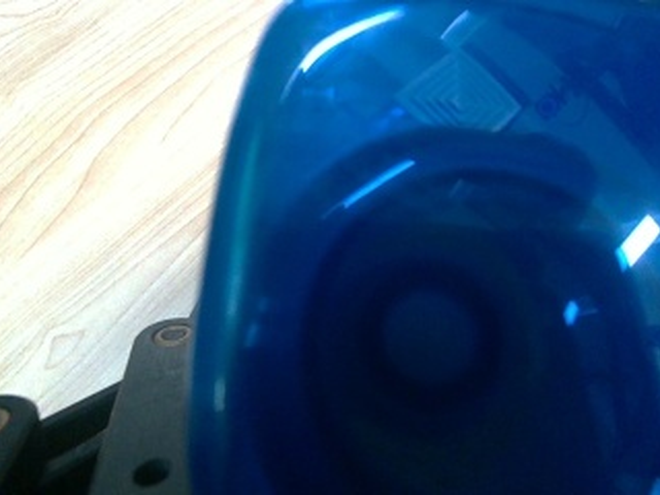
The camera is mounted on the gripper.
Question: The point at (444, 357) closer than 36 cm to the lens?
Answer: Yes

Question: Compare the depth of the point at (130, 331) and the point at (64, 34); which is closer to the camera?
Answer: The point at (130, 331)

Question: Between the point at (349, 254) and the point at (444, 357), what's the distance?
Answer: 5.9 cm

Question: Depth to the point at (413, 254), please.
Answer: 20.1 cm

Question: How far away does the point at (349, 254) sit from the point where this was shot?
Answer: 19.9 cm

